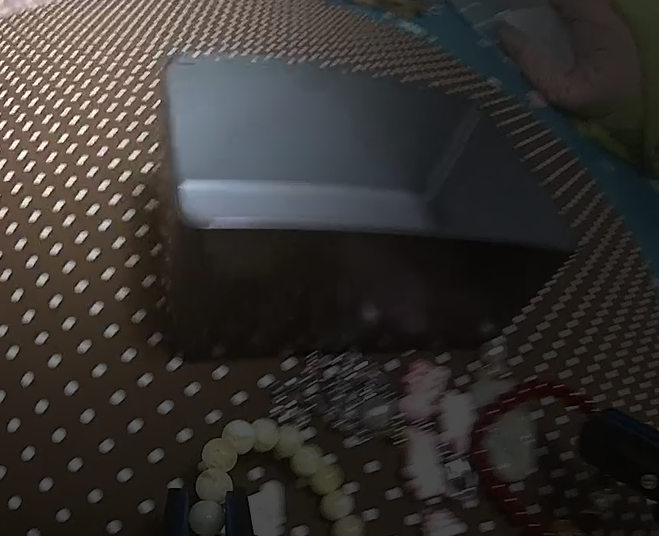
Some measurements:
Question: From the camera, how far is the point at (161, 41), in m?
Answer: Approximately 0.325 metres.

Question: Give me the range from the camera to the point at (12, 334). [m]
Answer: Approximately 0.152 metres.

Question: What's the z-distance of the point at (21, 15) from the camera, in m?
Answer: Approximately 0.327 metres.

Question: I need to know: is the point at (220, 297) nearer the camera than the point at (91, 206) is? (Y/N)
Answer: Y.

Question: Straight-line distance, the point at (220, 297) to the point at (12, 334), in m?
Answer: Approximately 0.083 metres.

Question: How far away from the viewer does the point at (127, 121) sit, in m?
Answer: Approximately 0.250 metres.

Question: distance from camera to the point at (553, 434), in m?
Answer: Approximately 0.202 metres.

